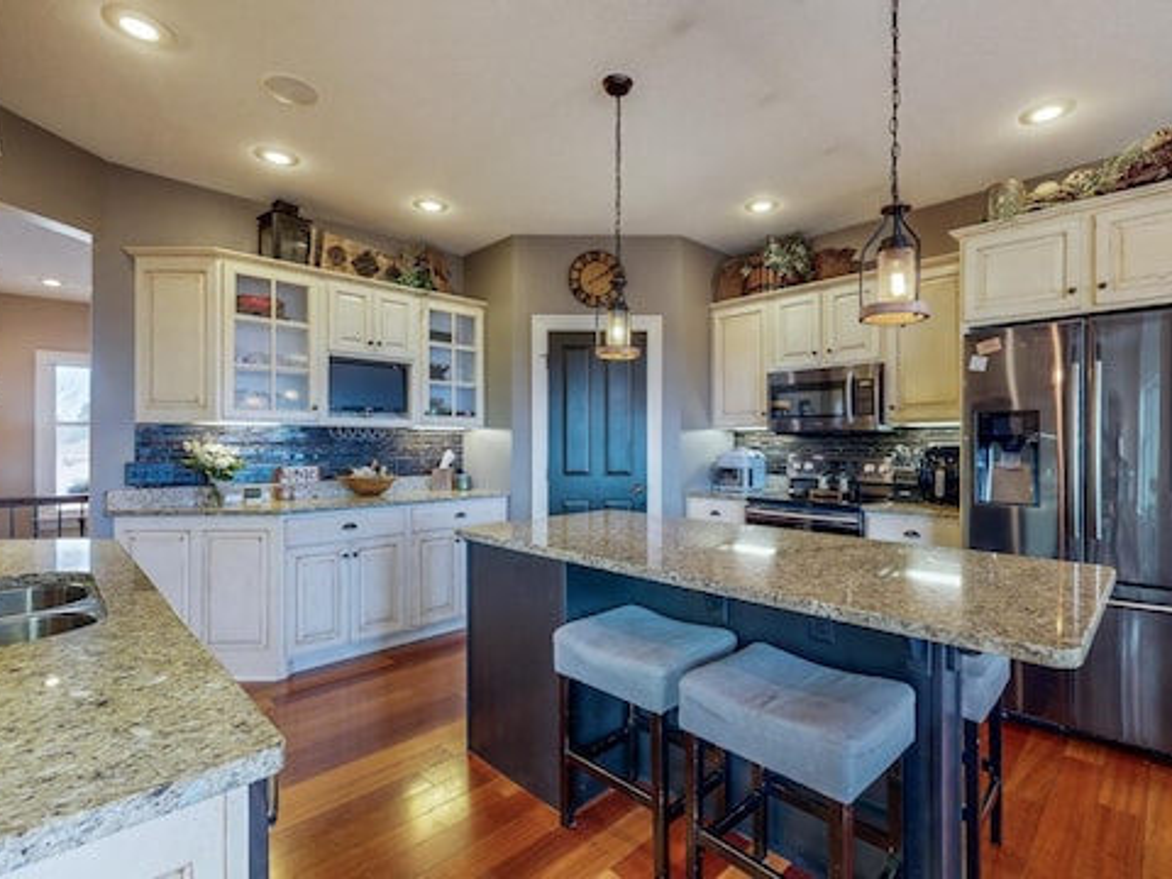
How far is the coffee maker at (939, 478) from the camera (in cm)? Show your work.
Endpoints: (940, 445), (940, 504)
Real size: about 34.7 cm
Size in the image = 504 - 445 = 59 px
Focal length: about 630 px
Distance from the camera = focal length * real size / size in the image = 630 * 34.7 / 59 = 370.5 cm
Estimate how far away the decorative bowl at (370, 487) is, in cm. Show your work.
Endpoints: (341, 481), (393, 483)
Real size: about 31.7 cm
Size in the image = sqrt((393 - 341)^2 + (483 - 481)^2) = 52 px
Distance from the camera = focal length * real size / size in the image = 630 * 31.7 / 52 = 384.1 cm
